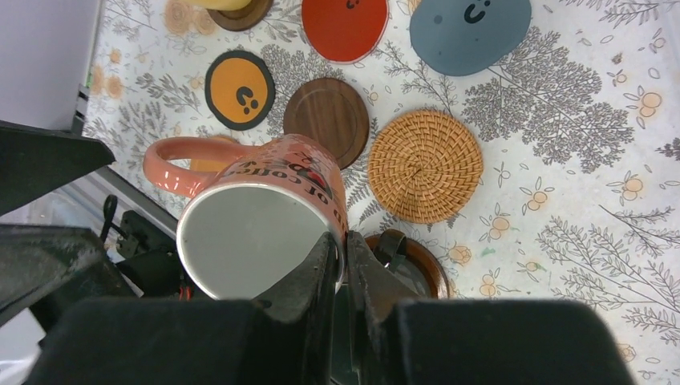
[request] In this picture, how far from the camera is the lifted mug at pixel (x=261, y=224)? Answer in cm.
[reply] 16.5 centimetres
[request] the depth at the spot at pixel (x=301, y=105)? Answer in cm.
[reply] 33.9 centimetres
[request] Depth reading at the spot at pixel (x=23, y=133)? Answer in cm.
[reply] 16.0 centimetres
[request] The spot at pixel (x=72, y=91): more than 30 centimetres from the lens or not? Yes or no?
[reply] yes
